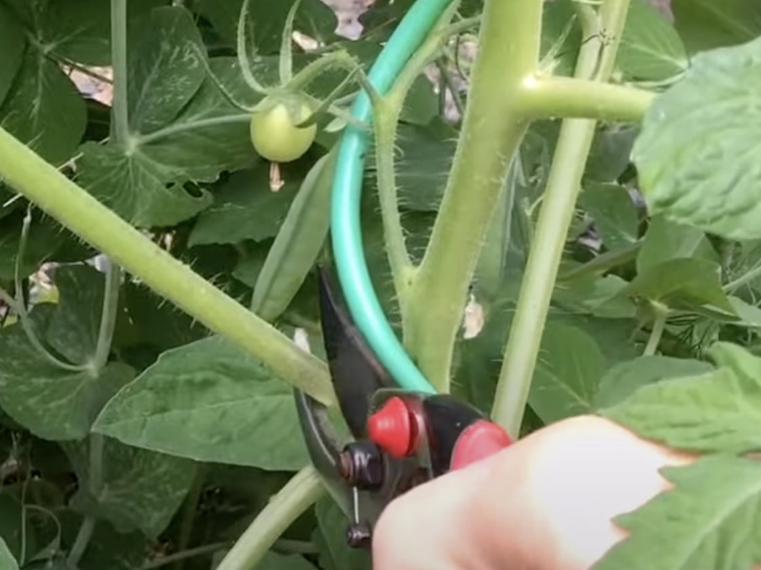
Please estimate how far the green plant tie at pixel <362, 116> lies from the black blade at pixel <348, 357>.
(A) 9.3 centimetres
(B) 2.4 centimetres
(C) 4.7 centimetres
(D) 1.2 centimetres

(C) 4.7 centimetres

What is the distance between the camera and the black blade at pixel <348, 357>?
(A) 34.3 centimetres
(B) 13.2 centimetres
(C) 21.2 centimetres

(A) 34.3 centimetres

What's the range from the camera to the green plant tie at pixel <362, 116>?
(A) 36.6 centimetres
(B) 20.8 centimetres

(A) 36.6 centimetres

